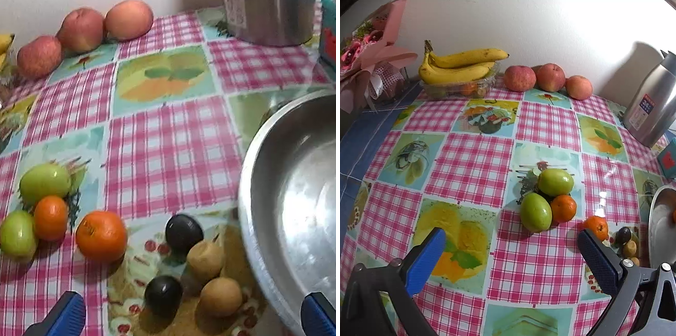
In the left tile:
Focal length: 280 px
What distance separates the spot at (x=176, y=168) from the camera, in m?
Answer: 0.239 m
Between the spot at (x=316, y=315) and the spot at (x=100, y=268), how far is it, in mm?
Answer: 166 mm
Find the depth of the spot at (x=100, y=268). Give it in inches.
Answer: 8.0 in
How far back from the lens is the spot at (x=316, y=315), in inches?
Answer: 3.1 in
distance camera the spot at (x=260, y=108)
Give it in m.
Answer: 0.258 m
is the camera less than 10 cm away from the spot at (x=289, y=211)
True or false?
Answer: False
